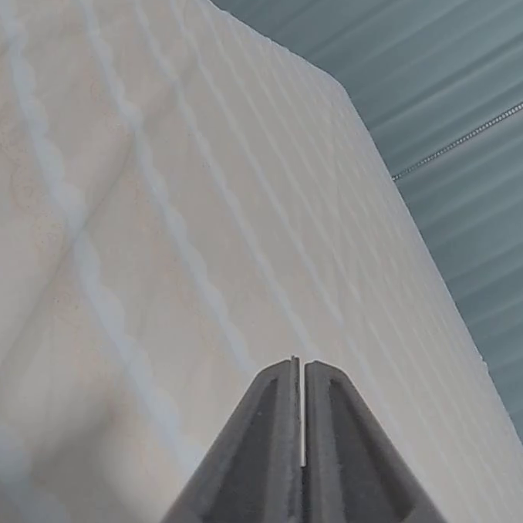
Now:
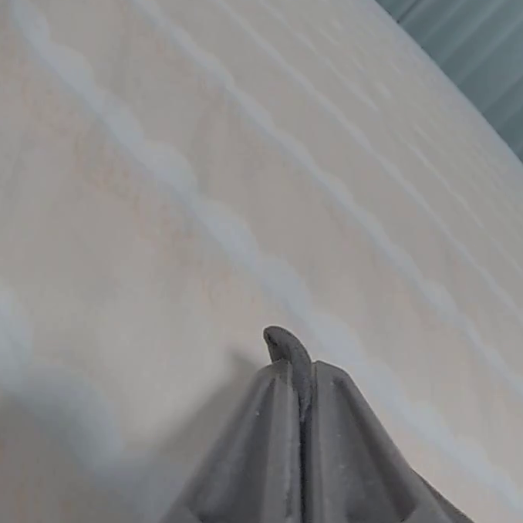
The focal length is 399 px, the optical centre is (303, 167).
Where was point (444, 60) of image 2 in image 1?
[430, 223]
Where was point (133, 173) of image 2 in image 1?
[142, 419]
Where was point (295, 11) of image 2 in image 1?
[299, 205]
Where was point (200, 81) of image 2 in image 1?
[202, 321]
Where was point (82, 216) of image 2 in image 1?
[107, 455]
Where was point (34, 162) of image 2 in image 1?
[81, 413]
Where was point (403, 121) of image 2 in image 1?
[361, 327]
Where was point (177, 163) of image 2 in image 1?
[172, 408]
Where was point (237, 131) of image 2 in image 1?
[219, 371]
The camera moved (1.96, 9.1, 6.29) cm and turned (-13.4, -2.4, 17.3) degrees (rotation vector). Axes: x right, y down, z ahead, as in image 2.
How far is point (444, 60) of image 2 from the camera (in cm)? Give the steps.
In image 1: (430, 223)
Lens distortion: too large to triangulate
Depth by eye ≈ 126.2 cm
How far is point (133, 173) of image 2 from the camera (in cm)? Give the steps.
In image 1: (142, 419)
Lens distortion: too large to triangulate
Depth by eye ≈ 12.3 cm
